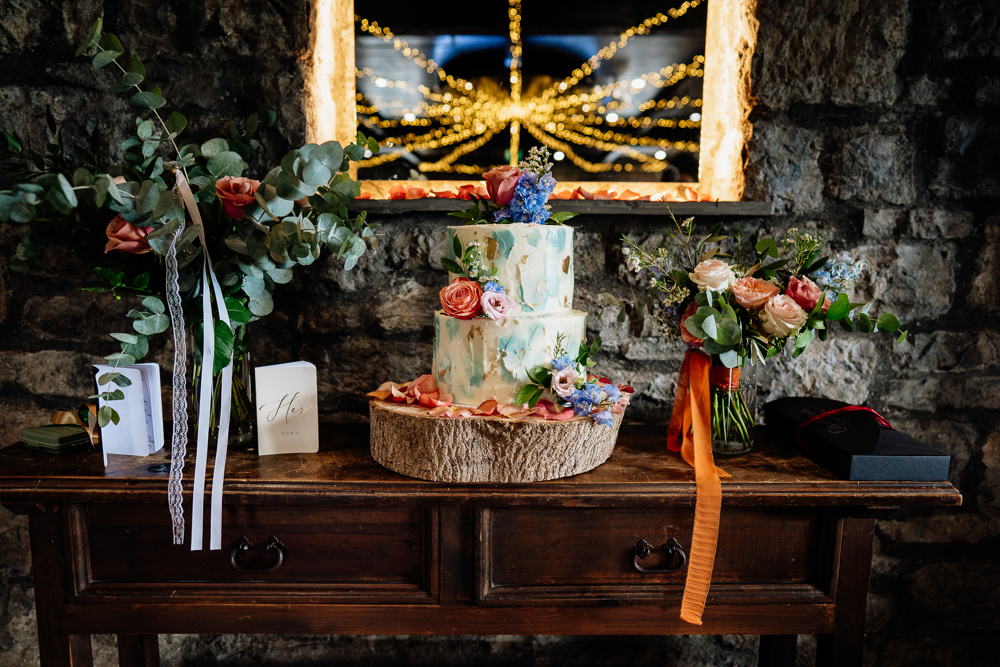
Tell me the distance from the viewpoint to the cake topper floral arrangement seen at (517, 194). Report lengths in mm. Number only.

1013

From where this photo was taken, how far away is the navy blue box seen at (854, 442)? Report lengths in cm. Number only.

101

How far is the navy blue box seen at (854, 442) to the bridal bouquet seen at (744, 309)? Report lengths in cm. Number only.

27

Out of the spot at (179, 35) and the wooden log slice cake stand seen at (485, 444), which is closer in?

wooden log slice cake stand seen at (485, 444)

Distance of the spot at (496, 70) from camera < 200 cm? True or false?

True

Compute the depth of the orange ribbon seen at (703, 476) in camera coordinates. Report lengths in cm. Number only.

98

